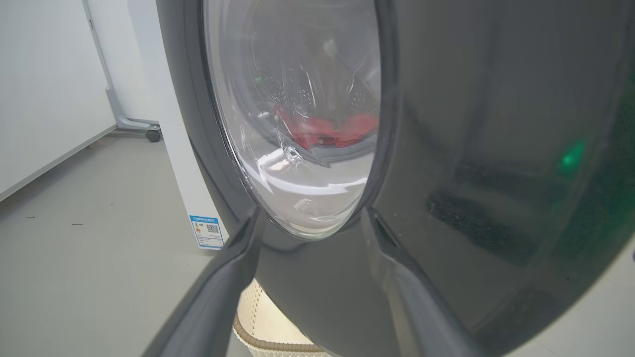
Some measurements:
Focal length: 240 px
Camera distance of the point at column 131, row 272 (centimeters)?
=> 55.5
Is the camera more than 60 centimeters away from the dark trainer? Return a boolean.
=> No dark trainer in this image.
Give the pixel coordinates of the blue label.
=> column 206, row 231
